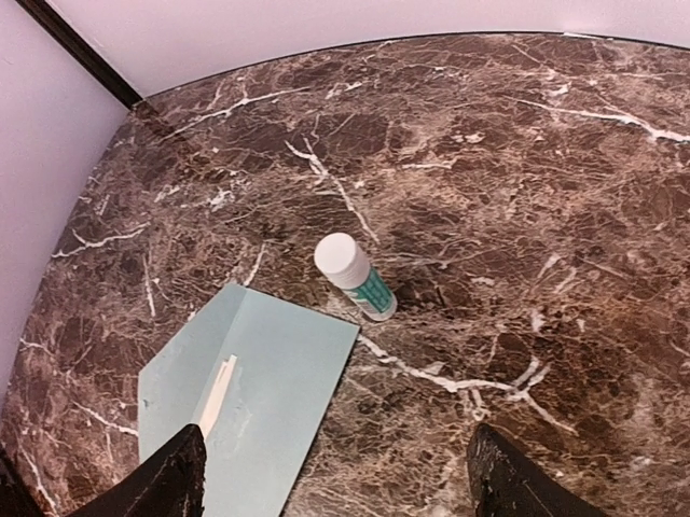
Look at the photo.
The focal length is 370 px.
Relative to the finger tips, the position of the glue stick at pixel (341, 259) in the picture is higher.
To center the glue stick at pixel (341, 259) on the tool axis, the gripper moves 0.1 inches to the right and 0.3 inches up.
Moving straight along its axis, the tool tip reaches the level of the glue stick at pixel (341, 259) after 4.2 inches.
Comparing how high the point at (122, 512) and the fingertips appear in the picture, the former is lower.
